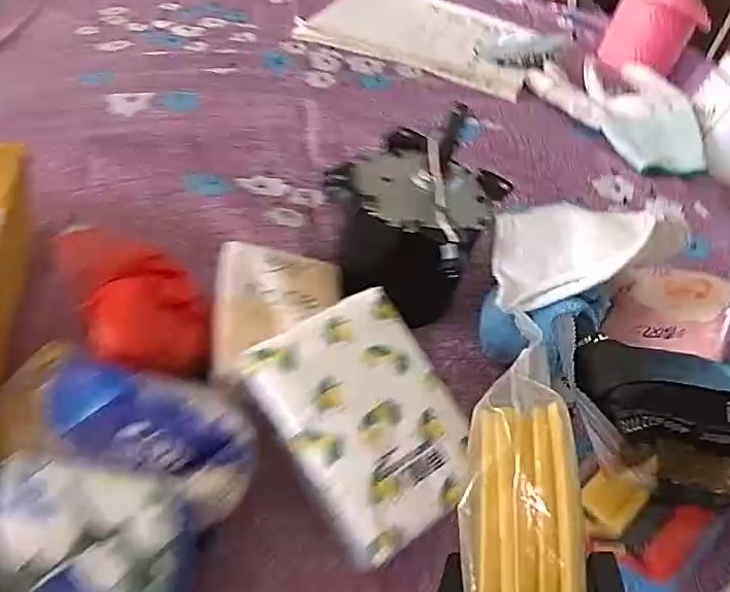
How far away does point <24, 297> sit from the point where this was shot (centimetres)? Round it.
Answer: 24
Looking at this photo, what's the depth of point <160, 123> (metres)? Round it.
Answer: 0.35
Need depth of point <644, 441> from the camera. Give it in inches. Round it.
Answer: 7
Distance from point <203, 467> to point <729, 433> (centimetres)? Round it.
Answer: 17
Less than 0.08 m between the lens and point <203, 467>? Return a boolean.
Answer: false
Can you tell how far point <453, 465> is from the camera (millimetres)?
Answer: 186
